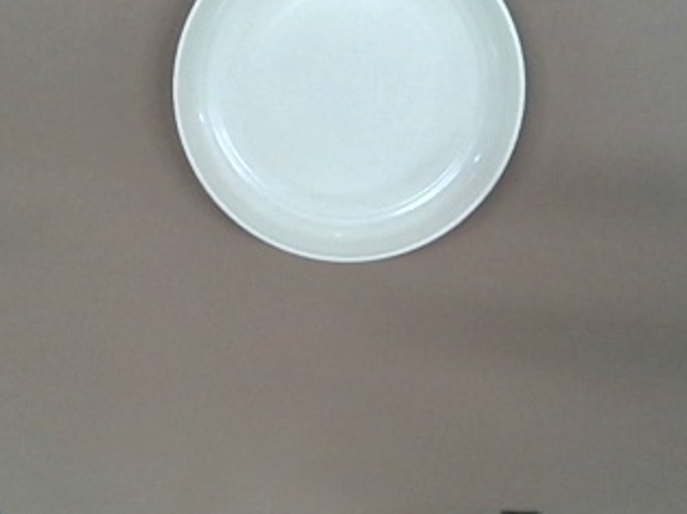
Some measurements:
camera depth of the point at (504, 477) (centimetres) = 59.0
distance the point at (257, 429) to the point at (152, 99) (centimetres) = 23.3
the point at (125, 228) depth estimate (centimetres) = 53.3
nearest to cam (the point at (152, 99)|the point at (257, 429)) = point at (152, 99)
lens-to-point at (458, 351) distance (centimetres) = 55.7
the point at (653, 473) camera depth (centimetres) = 58.7
